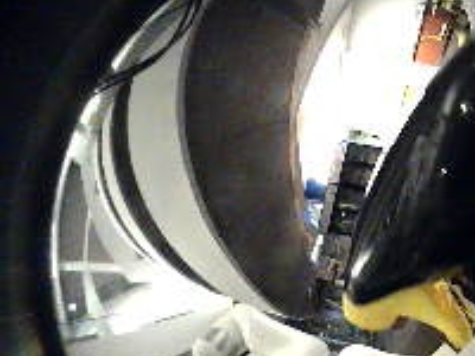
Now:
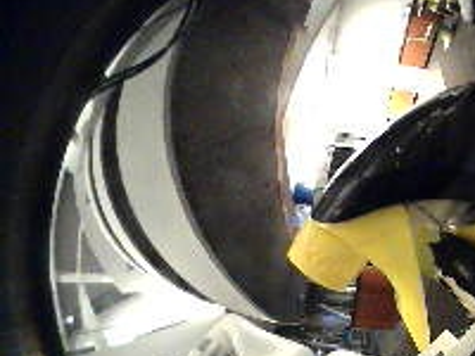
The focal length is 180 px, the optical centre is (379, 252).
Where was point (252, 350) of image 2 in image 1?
[263, 341]
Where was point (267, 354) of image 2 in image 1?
[279, 347]
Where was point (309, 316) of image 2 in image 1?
[317, 311]
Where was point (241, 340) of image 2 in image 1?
[250, 330]
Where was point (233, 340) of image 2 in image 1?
[243, 330]
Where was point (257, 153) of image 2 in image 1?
[271, 148]
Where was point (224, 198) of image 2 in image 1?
[237, 192]
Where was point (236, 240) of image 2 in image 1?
[248, 235]
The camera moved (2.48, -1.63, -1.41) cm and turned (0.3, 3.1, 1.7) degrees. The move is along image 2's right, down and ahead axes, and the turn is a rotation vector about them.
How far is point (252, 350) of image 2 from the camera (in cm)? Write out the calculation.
Match in image 1: (263, 341)
Lens distortion: too large to triangulate
Depth by eye ≈ 28.7 cm
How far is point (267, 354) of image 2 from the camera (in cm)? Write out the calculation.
Match in image 1: (279, 347)
Lens distortion: too large to triangulate
Depth by eye ≈ 29.2 cm
